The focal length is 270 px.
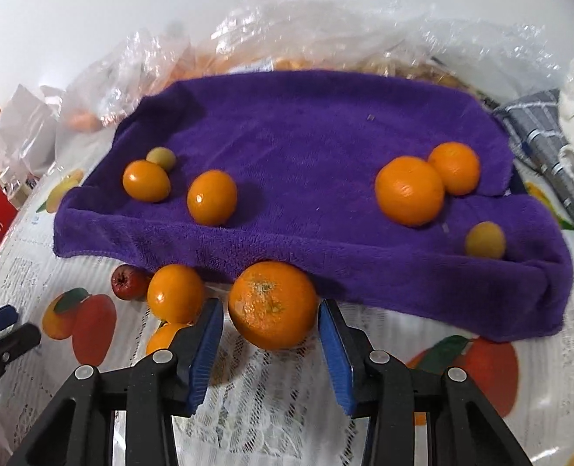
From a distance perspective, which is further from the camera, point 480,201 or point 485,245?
point 480,201

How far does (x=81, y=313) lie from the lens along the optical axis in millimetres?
143

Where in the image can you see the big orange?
(272, 304)

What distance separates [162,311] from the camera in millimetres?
119

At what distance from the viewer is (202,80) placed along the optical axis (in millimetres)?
255

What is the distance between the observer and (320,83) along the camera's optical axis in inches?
9.31

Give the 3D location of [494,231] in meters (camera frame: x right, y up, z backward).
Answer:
(0.120, 0.001, -0.121)

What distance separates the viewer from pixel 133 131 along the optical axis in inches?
8.28

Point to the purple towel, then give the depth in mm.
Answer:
(308,150), 206 mm

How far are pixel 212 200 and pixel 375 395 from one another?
0.13 meters

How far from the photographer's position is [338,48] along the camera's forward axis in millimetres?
237

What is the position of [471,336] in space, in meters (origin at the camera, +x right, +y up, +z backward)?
(0.102, -0.055, -0.114)

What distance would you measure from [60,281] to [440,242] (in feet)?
0.91

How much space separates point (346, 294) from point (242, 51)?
0.28 metres

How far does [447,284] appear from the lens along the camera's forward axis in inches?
4.27

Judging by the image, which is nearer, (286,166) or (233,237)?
(233,237)

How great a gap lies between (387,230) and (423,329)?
0.06 m

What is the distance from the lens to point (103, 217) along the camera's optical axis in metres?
0.14

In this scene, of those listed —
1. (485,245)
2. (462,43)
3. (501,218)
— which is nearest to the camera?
(485,245)
